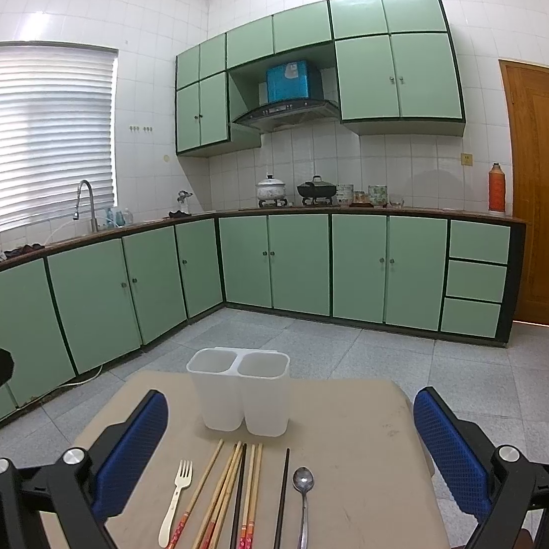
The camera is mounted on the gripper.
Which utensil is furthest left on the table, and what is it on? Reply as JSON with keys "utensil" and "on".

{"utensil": "fork", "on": "table"}

Estimate the white two-compartment holder near (241, 387)'s real width, not how big it looks in the image. Round it.

0.14 m

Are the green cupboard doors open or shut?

The green cupboard doors are shut.

What distance separates the worktop near (365, 442) from the camera? Round it.

0.43 m

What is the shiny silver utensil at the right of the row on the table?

It is a metal spoon.

